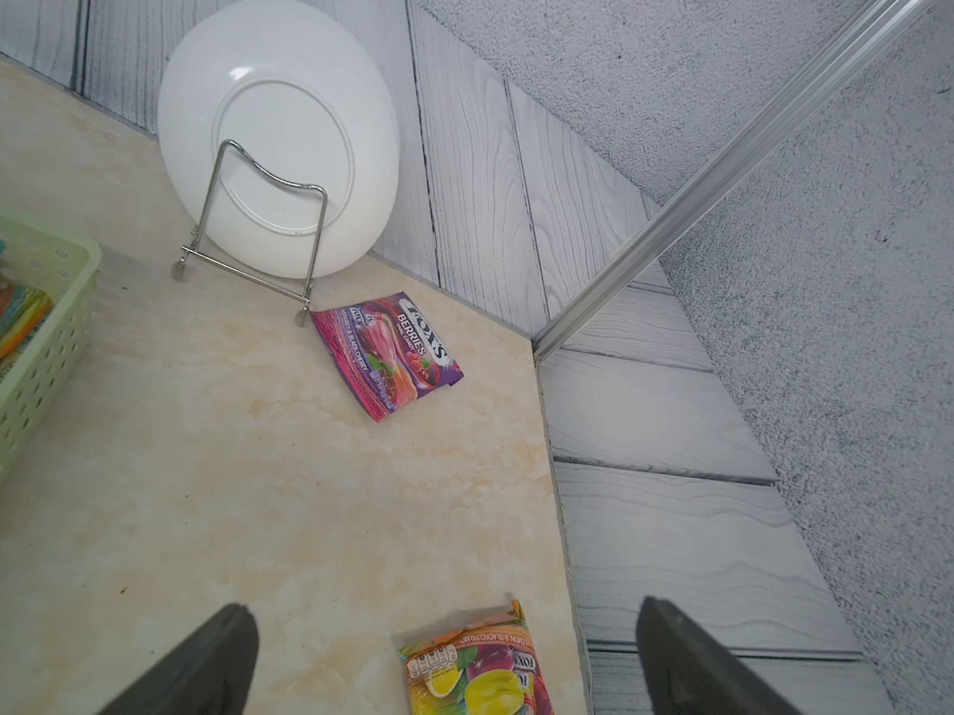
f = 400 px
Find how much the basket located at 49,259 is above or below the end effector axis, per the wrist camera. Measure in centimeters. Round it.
4 up
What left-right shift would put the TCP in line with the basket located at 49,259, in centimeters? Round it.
27 left
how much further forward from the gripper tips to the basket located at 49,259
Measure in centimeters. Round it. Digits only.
21
